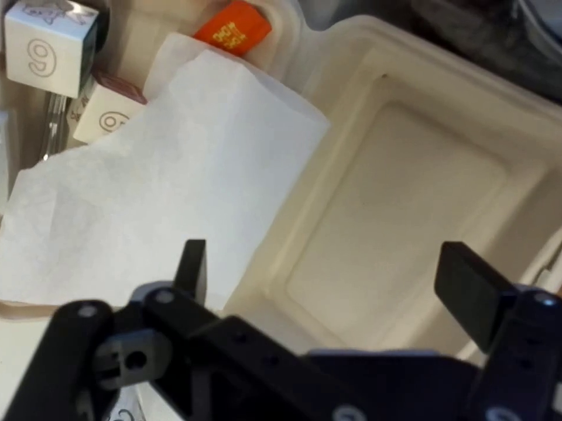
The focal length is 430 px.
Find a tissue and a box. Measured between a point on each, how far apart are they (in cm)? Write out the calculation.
Tissue: pixel (154, 175), depth ≈ 24.8 cm
Box: pixel (406, 217), depth ≈ 26.2 cm
Gap in the image plane ≈ 15.3 cm
Depth gap = 26.2 − 24.8 = 1.4 cm
Total distance = √(gap in the image plane² + depth gap²) = √(15.3² + 1.4²) = 15.4 cm
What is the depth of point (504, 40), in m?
0.17
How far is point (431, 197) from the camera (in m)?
0.25
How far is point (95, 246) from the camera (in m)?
0.26
